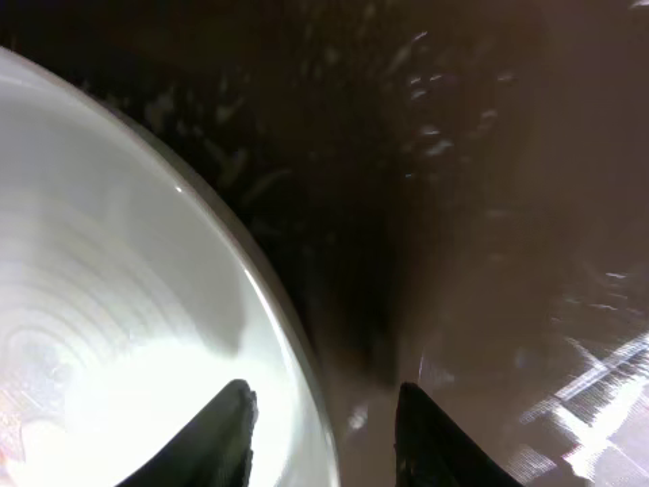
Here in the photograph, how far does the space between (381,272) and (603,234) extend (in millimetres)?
42

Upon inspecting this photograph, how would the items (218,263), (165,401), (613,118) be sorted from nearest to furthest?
(613,118) < (218,263) < (165,401)

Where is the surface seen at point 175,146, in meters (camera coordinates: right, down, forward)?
(-0.033, -0.021, 0.096)

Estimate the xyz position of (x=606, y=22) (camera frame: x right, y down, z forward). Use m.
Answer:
(0.045, -0.035, 0.069)

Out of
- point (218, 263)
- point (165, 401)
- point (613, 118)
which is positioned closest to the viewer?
point (613, 118)

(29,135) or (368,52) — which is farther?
(29,135)

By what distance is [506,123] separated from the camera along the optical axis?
0.08 m

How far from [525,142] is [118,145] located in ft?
0.27

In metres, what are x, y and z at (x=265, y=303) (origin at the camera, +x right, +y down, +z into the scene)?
(-0.013, 0.014, 0.100)

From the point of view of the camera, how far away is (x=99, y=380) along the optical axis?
12.7 centimetres

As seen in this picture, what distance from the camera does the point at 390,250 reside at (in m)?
0.09

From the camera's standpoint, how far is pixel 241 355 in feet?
0.36

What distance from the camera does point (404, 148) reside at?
8.4 cm

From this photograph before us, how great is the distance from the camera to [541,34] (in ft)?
0.23

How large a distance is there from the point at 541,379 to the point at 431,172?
0.164 feet

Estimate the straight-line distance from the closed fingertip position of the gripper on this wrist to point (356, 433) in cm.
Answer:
2.2

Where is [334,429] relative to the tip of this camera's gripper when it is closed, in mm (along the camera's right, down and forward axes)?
(4, 13, 17)

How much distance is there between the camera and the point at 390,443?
10.8cm

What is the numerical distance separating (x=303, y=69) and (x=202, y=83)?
2.2cm

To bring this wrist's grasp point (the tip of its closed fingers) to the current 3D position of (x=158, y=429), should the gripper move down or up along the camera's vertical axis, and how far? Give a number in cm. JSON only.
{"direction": "down", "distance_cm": 2.0}

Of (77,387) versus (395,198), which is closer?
(395,198)

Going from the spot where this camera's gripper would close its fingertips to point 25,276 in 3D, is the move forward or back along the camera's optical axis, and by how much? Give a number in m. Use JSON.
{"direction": "forward", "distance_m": 0.024}

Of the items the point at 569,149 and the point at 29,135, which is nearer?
the point at 569,149

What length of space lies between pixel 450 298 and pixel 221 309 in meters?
0.05

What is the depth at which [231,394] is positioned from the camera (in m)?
0.08

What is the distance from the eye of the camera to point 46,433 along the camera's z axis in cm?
14.4
